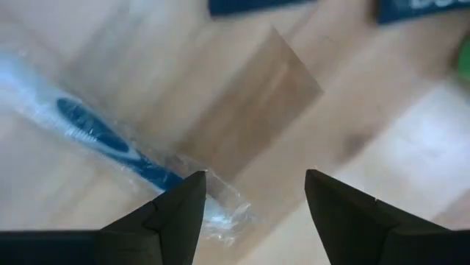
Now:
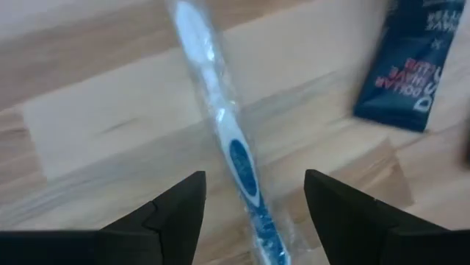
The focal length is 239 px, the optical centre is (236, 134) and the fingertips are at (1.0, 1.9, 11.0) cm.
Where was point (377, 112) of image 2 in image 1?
[239, 2]
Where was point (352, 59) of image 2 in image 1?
out of view
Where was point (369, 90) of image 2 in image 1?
out of view
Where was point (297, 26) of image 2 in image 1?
out of view
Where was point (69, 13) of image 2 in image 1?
out of view
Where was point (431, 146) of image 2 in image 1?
[330, 14]
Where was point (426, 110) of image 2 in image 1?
out of view
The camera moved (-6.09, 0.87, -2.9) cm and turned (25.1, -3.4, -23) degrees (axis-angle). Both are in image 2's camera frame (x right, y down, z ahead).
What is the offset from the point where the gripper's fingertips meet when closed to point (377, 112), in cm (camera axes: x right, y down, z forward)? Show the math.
Same point in image 1: (239, 2)
Lens distortion: small
With the camera's turn undone = (239, 2) rotated by (-25.1, 3.4, 23) degrees = (278, 128)
Disparity in x = 278 - 377 = -99 px
Pixels from centre = 278 - 236 = 42 px
Depth = (focal length * move right - pixels from centre * move ahead) / disparity = (239 * (-6.09) - 42 * (-2.9)) / (-99) = (-1455.51 - (-121.8)) / (-99) = -1333.71 / (-99) = 13.5 cm
Right of the camera = (x - centre x) * depth / focal length = (377 - 236) * 13.5 / 239 = 8.0 cm
Down from the camera = (y - centre y) * depth / focal length = (112 - 134) * 13.5 / 239 = -1.2 cm
From the fingertips = (right, down, depth) - fingertips = (8.0, -1.2, 13.5) - (1.0, 1.9, 11.0) = (7.0, -3.1, 2.5) cm
Between the fingers? no
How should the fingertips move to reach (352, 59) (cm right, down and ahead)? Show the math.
Same point in image 1: out of view, so can't triangulate
Depth: about 14.3 cm
Right of the camera = (x - centre x) * depth / focal length = (352 - 236) * 14.3 / 239 = 6.9 cm
Down from the camera = (y - centre y) * depth / focal length = (59 - 134) * 14.3 / 239 = -4.5 cm
From the fingertips = (right, down, depth) - fingertips = (6.9, -4.5, 14.3) - (1.0, 1.9, 11.0) = (5.9, -6.4, 3.3) cm
Between the fingers? no
